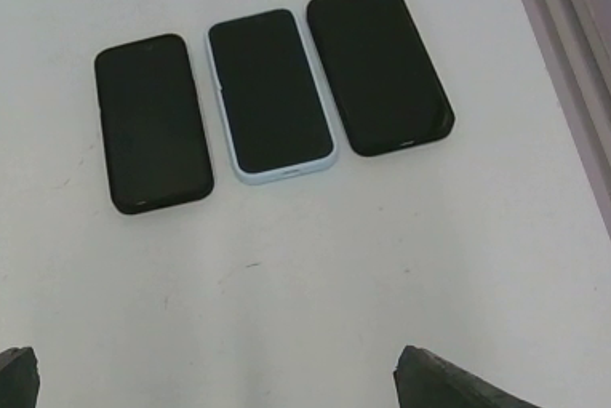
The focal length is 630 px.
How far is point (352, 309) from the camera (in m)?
0.408
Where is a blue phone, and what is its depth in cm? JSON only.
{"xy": [274, 95], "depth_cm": 46.2}
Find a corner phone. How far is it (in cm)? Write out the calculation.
Pixel: (378, 66)
Edge pixels: (330, 85), (425, 51)
Apparent span = √((425 - 330)² + (85 - 51)²) = 101 px
Real span ≈ 7.6 cm
Depth = focal length · real span / apparent span = 630 · 7.6 / 101 = 47.4 cm
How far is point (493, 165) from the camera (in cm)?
43.5
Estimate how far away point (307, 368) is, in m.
0.397
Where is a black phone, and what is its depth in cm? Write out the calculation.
Pixel: (152, 122)
Edge pixels: (103, 133), (200, 114)
Apparent span = √((200 - 103)² + (133 - 114)²) = 99 px
Real span ≈ 7.5 cm
Depth = focal length · real span / apparent span = 630 · 7.5 / 99 = 47.7 cm
